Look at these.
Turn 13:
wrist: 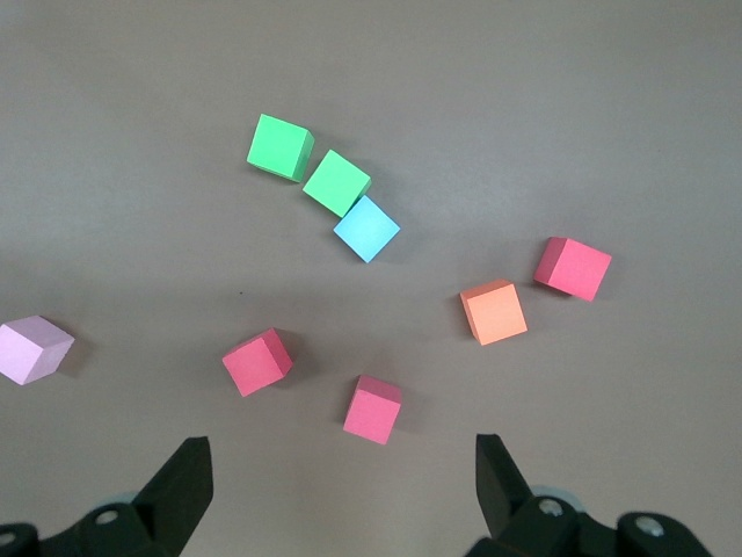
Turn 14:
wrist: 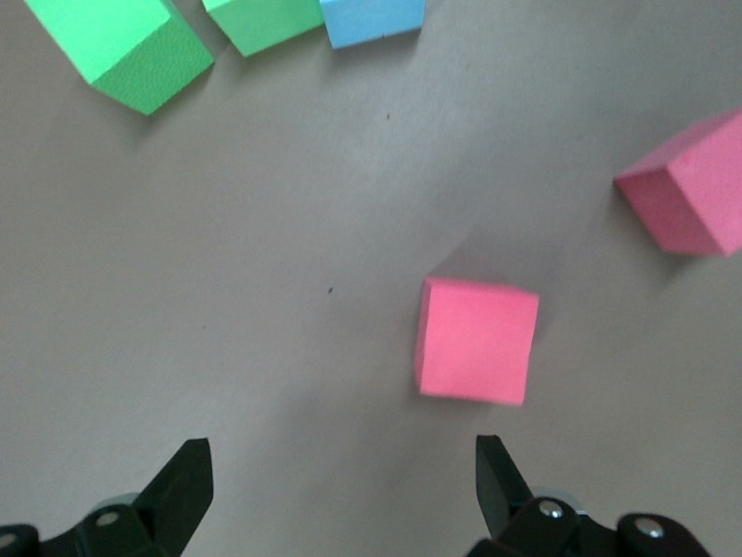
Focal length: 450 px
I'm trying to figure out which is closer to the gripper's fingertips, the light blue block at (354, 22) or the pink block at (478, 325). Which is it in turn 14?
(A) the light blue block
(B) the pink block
B
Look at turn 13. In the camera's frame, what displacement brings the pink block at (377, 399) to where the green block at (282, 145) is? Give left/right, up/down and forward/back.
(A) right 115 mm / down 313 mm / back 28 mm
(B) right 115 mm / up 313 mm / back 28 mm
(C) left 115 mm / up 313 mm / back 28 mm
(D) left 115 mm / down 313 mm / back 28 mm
C
